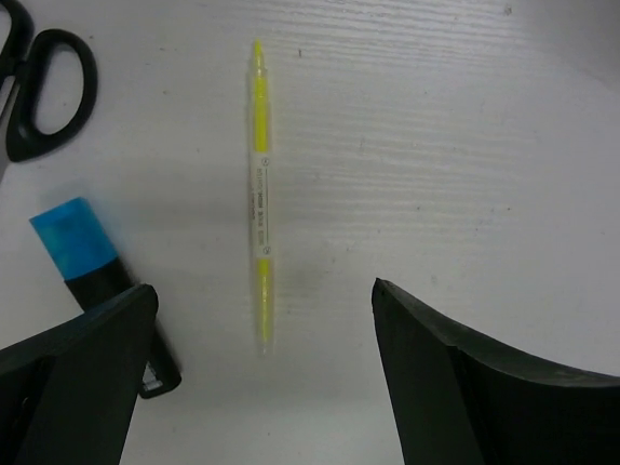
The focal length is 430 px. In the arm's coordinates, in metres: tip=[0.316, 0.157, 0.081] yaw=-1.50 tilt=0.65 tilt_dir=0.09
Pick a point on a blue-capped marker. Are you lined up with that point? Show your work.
Blue-capped marker: pixel (71, 233)
Spot straight below the gripper: (269, 250)
Gap right in the image ~ -0.086 m
Gap up in the image ~ 0.013 m
Image right, in the arm's axes = (cos(yaw), sin(yaw)) = (cos(-1.50), sin(-1.50)) = (0.071, -0.997)
Image up, in the arm's axes = (-sin(yaw), cos(yaw)) = (0.997, 0.071)
Move = gap right * image right + gap up * image up = -0.086 * (0.071, -0.997) + 0.013 * (0.997, 0.071) = (0.007, 0.087) m
Goal = tip + move = (0.316, 0.157) + (0.007, 0.087) = (0.323, 0.244) m
Distance to move = sqrt(0.007**2 + 0.087**2) = 0.087 m
Lined up (within 0.02 m)? 0.087 >= 0.02, so no
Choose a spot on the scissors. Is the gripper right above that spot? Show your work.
Scissors: pixel (7, 135)
Spot straight below the gripper: (269, 250)
Gap right in the image ~ -0.112 m
Gap up in the image ~ 0.055 m
Image right, in the arm's axes = (cos(yaw), sin(yaw)) = (cos(-1.50), sin(-1.50)) = (0.071, -0.997)
Image up, in the arm's axes = (-sin(yaw), cos(yaw)) = (0.997, 0.071)
Move = gap right * image right + gap up * image up = -0.112 * (0.071, -0.997) + 0.055 * (0.997, 0.071) = (0.047, 0.116) m
Goal = tip + move = (0.316, 0.157) + (0.047, 0.116) = (0.363, 0.273) m
Distance to move = sqrt(0.047**2 + 0.116**2) = 0.125 m
Lined up (within 0.02 m)? 0.125 >= 0.02, so no
